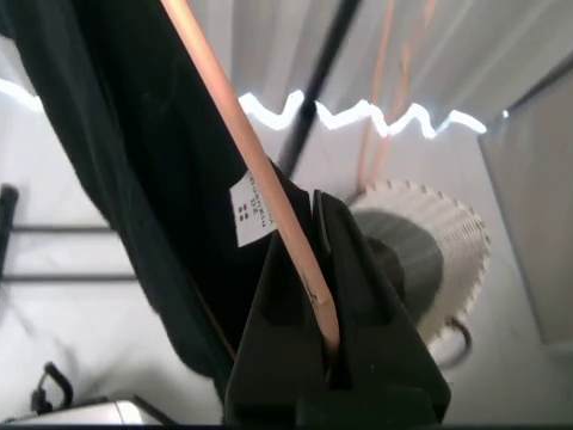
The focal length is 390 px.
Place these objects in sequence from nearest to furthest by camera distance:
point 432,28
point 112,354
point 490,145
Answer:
point 112,354 < point 432,28 < point 490,145

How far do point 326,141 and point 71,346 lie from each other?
1010 millimetres

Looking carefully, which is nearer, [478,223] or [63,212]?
[478,223]

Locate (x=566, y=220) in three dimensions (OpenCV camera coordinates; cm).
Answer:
(86.7, 1.7, 119.4)

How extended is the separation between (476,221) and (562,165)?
0.59 meters

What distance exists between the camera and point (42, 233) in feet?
3.52

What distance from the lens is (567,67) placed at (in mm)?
1216

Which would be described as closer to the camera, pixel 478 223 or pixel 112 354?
pixel 478 223

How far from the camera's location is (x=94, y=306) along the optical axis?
3.399ft

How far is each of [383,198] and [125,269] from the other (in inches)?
28.96

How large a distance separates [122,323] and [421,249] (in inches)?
32.50

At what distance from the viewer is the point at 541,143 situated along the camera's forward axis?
1.28m

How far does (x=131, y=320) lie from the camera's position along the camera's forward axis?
104.1cm

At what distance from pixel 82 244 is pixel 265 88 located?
28.96 inches

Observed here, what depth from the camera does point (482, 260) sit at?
0.81 metres

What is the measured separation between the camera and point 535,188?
1292mm

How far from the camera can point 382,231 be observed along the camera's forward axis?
1032 mm

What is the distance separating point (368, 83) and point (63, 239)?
113.3cm

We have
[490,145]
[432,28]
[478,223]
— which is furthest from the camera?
[490,145]

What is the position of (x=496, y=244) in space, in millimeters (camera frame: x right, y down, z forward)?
(732, 102, 1351)

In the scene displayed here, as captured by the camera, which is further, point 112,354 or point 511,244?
point 511,244

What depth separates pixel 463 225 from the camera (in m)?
0.88

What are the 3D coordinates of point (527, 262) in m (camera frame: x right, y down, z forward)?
(0.817, 0.160, 1.311)
